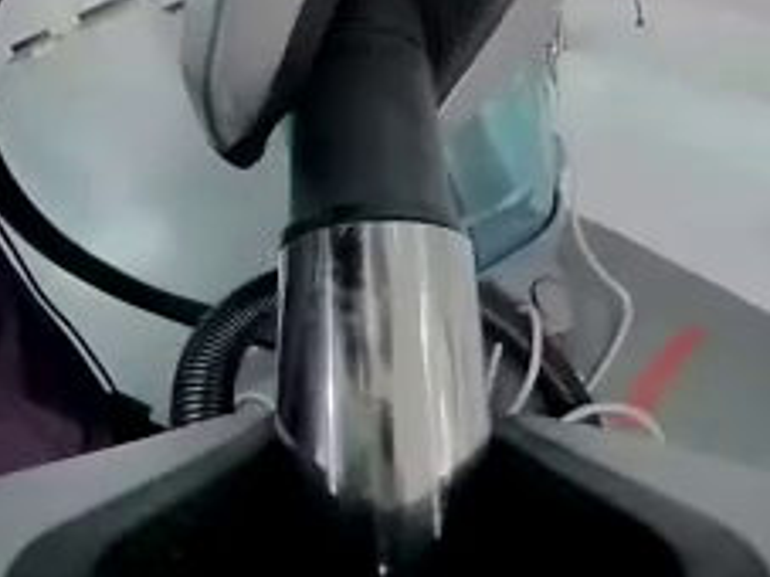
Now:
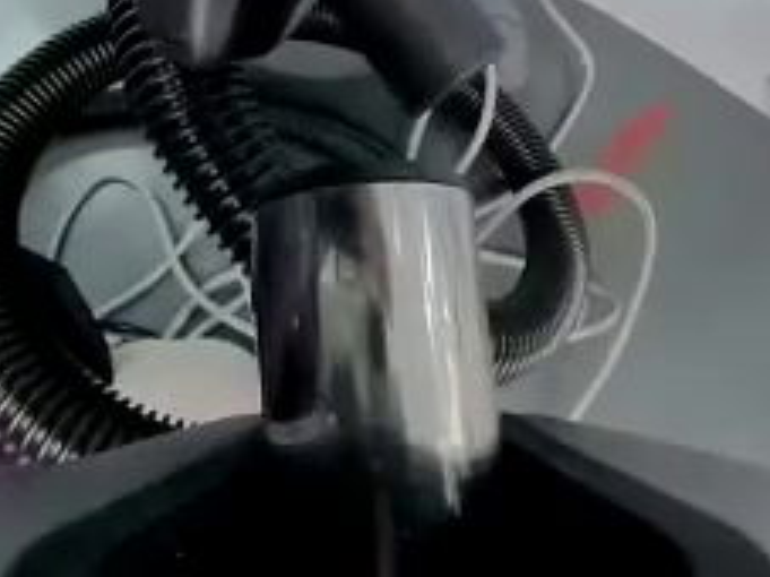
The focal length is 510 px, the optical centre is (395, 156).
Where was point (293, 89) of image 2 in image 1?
hidden
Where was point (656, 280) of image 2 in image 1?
hidden
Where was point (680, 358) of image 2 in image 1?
hidden
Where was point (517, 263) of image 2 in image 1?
hidden
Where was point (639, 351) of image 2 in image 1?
hidden
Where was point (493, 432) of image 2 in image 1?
on the gripper
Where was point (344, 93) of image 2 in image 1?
hidden
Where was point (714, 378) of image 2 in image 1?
hidden
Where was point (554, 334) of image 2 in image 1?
hidden
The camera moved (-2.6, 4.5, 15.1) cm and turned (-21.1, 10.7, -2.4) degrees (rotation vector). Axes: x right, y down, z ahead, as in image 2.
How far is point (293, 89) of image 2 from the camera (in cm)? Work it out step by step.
Same point in image 1: hidden, so can't triangulate
Depth by eye: about 45.5 cm
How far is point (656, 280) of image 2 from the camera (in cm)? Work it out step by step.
Same point in image 1: hidden, so can't triangulate
Depth by eye: about 35.3 cm
